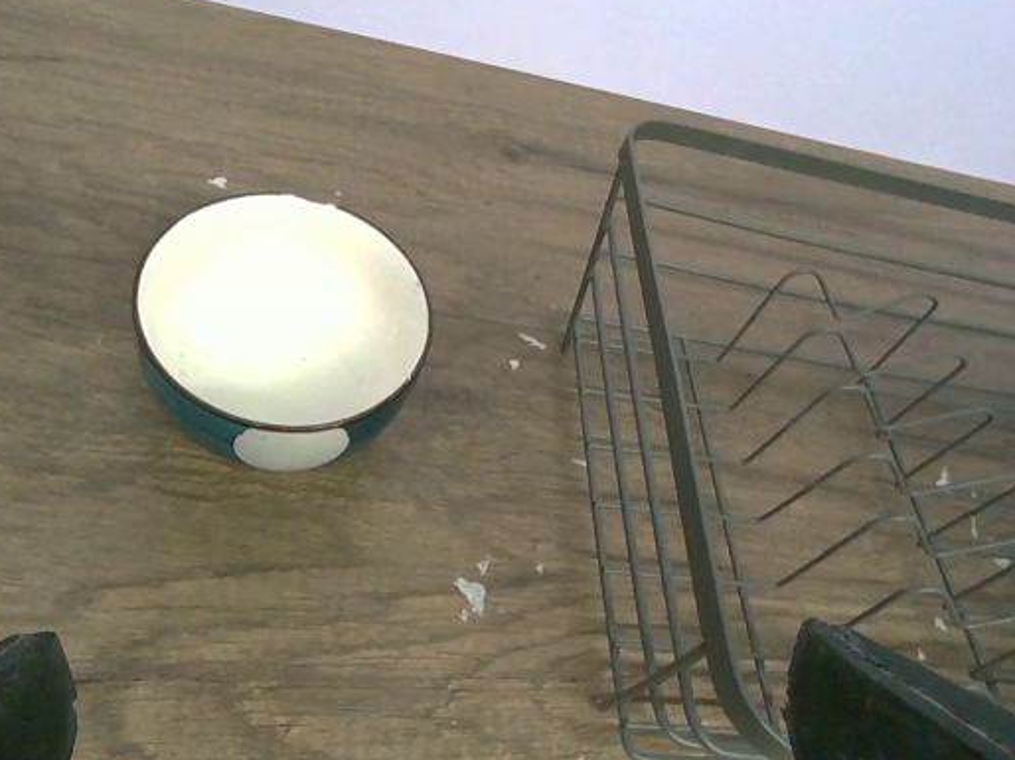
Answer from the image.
### The rack at (887, 391) and the small bowl: which of them is farther from the lens?
the rack

### To grasp the small bowl, what opening width is needed (cm)? Roughly is fine.
11 centimeters

### how far away is the rack at (887, 391) from the small bowl at (279, 308)
Use cm. Roughly is fine.
34 centimeters

